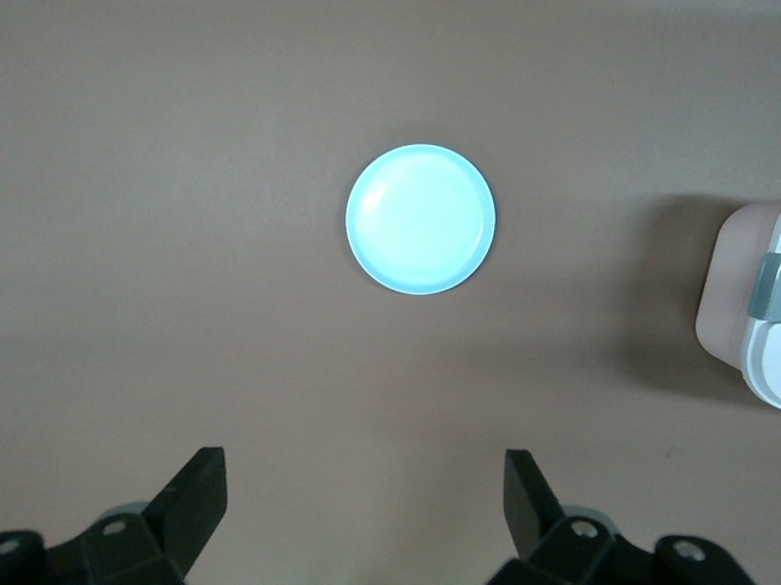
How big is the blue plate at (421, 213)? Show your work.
True size ≈ 18.5 cm
Edges: (421, 145), (421, 294)
Size in the image = 294 - 145 = 149 px
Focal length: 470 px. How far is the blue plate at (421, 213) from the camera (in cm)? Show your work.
Depth = focal length · true size / size in the image = 470 · 18.5 / 149 = 58.4 cm
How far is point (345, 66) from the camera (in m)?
0.58
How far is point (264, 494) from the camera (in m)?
0.68
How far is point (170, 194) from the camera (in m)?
0.62
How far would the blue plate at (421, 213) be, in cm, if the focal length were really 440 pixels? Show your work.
Depth = focal length · true size / size in the image = 440 · 18.5 / 149 = 54.6 cm
